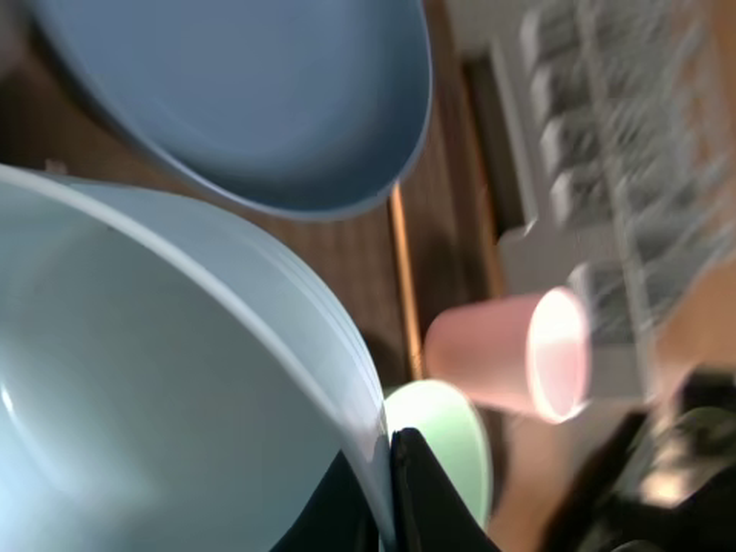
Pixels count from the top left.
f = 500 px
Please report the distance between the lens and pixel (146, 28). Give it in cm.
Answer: 21.8 cm.
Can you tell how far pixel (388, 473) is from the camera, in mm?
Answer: 76 mm.
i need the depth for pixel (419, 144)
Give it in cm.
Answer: 26.4 cm.
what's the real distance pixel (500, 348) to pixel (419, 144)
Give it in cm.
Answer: 12.3 cm.
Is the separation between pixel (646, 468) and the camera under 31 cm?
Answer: No.
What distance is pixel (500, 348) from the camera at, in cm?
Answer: 28.5 cm.
